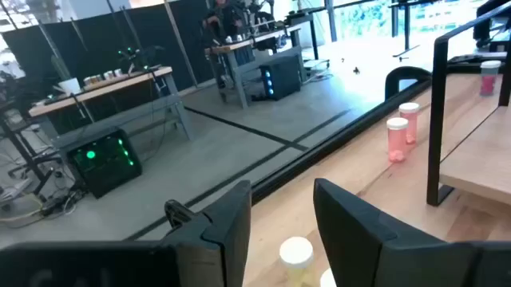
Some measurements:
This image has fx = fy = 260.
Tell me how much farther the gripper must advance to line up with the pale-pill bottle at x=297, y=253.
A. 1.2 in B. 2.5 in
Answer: B. 2.5 in
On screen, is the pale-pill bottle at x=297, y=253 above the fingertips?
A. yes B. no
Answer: B. no
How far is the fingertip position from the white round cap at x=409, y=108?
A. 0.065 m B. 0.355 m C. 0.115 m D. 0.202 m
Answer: B. 0.355 m
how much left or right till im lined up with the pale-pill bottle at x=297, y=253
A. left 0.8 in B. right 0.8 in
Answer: B. right 0.8 in
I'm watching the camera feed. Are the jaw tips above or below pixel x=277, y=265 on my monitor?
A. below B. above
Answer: B. above
